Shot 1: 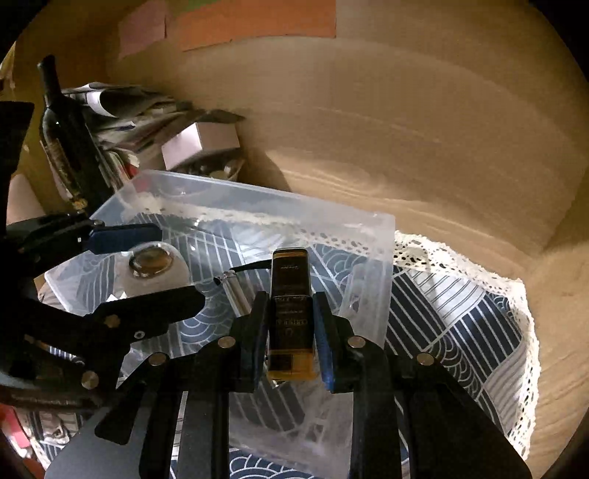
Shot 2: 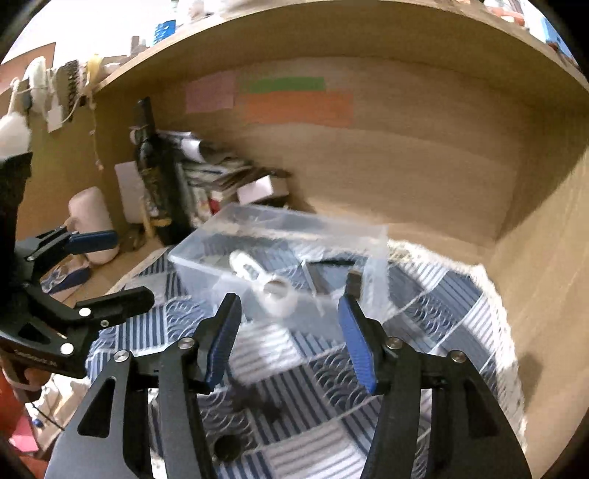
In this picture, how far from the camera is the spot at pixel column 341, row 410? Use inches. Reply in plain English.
Looks like 6.8 inches.
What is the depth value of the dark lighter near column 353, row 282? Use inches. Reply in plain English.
About 12.1 inches.
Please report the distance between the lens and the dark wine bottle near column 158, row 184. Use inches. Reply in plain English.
The camera is 13.2 inches from the dark wine bottle near column 158, row 184.
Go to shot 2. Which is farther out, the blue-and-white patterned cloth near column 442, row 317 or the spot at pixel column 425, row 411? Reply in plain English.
That would be the blue-and-white patterned cloth near column 442, row 317.
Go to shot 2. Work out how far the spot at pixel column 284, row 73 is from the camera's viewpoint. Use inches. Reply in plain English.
About 12.5 inches.
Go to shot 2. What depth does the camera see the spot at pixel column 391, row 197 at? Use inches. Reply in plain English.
Its depth is about 14.4 inches.
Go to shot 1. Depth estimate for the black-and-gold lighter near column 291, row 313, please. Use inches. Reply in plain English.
4.4 inches.
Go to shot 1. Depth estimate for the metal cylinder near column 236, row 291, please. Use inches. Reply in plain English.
Somewhere near 7.2 inches.
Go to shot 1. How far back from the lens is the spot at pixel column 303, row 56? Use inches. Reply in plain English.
Approximately 6.5 inches.
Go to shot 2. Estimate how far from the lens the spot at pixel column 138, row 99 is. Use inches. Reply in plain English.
I'd estimate 14.1 inches.
